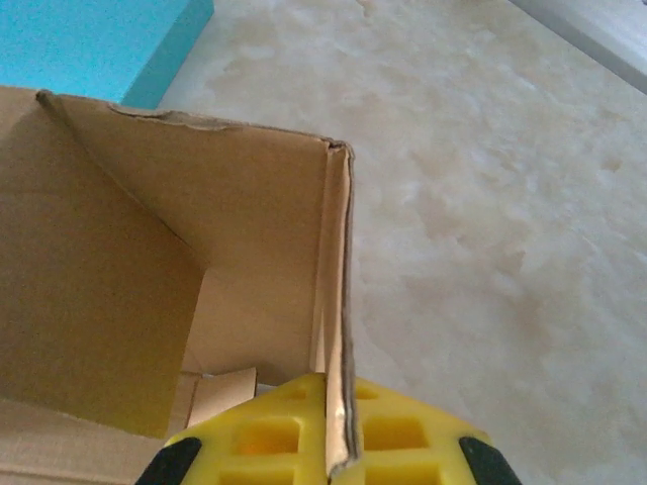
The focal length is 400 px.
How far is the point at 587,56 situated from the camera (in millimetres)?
320

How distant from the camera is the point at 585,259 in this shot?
9.29 inches

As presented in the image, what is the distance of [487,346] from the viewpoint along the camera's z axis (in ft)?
0.69

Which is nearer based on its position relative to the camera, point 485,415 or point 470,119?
point 485,415

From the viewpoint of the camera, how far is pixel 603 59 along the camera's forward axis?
0.33 meters

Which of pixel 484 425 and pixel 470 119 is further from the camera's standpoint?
pixel 470 119

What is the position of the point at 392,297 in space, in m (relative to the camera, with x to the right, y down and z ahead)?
(0.038, 0.028, 0.218)

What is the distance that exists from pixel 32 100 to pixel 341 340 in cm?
6.6

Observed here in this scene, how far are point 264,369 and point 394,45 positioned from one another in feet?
0.87

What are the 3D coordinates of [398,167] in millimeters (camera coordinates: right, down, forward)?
(49, -52, 257)

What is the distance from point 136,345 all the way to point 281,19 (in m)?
0.30

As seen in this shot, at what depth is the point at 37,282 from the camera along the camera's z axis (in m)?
0.07

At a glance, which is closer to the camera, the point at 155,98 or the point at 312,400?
the point at 312,400

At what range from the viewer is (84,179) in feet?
0.25

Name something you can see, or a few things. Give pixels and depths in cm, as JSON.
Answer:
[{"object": "box", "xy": [253, 212], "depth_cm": 8.5}]

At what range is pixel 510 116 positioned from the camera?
0.28 meters

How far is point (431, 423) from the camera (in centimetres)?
6.8

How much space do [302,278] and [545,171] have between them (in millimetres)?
230
